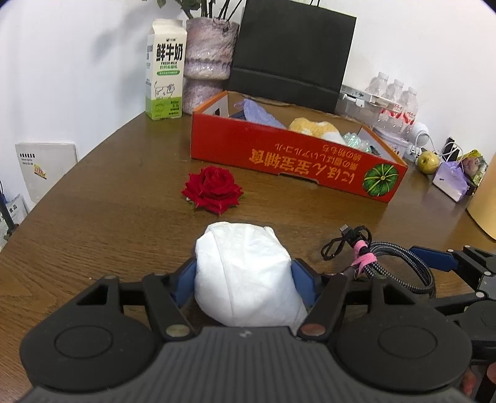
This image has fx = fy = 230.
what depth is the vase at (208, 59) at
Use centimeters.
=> 41.8 cm
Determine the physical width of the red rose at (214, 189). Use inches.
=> 2.1 in
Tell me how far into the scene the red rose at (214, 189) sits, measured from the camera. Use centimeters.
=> 22.7 cm
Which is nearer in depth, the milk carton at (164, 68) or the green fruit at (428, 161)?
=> the milk carton
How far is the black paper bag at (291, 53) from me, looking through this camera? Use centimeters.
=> 42.4 cm
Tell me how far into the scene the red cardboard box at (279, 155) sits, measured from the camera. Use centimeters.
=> 30.6 cm
